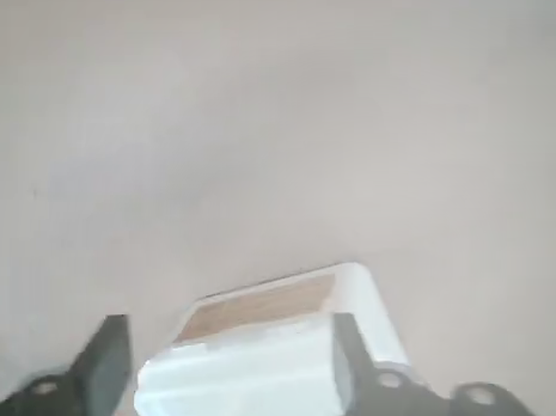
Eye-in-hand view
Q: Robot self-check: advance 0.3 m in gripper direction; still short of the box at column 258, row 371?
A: no
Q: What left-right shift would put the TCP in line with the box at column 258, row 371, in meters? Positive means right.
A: 0.007
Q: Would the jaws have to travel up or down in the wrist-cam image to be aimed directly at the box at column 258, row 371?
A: down
